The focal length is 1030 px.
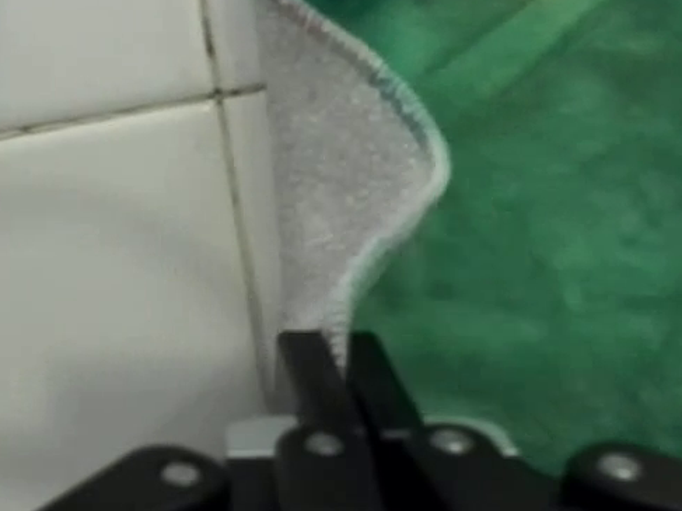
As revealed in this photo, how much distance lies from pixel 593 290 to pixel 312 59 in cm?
8.6

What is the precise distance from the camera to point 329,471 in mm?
122

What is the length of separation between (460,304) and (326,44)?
7.1 cm

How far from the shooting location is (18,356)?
0.244 metres

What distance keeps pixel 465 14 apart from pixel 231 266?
0.076 m

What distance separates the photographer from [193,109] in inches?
9.20

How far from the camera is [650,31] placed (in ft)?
0.751

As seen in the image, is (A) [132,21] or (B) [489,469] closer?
(B) [489,469]

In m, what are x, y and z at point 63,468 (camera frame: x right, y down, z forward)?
(-0.070, 0.054, 0.250)

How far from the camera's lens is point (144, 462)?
118 mm

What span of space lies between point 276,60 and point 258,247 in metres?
0.047

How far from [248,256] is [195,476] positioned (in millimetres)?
127

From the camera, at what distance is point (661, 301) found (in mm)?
245

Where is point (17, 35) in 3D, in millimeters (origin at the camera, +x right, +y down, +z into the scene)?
(-74, -51, 228)

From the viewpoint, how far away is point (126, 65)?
0.757 feet

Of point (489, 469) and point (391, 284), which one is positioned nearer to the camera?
point (489, 469)

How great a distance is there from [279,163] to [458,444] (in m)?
0.096

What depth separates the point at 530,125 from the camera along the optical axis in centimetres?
23.5

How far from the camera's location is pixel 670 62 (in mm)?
230

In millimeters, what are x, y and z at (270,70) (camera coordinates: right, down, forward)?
(-15, -38, 215)
